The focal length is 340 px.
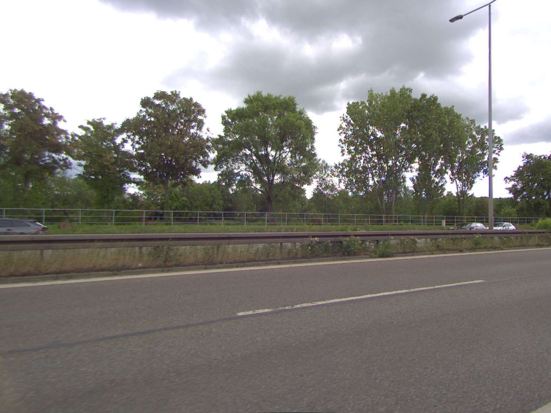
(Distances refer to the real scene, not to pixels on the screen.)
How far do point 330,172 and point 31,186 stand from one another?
110 ft

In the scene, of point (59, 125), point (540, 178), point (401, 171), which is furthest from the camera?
point (540, 178)

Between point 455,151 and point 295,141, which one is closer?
point 295,141

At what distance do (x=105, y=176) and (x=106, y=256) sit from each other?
77.1 ft

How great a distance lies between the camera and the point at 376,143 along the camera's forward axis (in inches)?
1720

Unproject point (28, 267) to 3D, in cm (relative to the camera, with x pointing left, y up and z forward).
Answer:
(489, -118, 703)

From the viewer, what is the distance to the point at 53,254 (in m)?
7.51

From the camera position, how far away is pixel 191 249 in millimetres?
8773

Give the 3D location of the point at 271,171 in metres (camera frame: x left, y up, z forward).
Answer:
(0.37, 3.67, 37.30)

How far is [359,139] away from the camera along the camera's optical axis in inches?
1765

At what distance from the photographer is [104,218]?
29849 mm

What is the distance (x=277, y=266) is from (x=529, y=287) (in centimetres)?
543

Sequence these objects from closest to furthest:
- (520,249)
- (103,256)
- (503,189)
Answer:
(103,256) < (520,249) < (503,189)

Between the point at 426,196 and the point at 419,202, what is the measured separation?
1.77 metres

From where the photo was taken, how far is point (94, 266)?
7.53m

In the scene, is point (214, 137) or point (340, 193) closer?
point (214, 137)

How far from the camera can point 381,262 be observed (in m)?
9.24

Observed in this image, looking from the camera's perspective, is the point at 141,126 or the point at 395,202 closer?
the point at 141,126

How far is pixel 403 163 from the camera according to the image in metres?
43.9

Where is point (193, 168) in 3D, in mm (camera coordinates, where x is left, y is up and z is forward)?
(7069, 3134, 29964)

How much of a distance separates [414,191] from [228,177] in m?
26.1

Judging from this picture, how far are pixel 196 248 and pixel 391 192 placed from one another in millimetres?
38753

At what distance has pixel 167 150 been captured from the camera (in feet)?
90.2
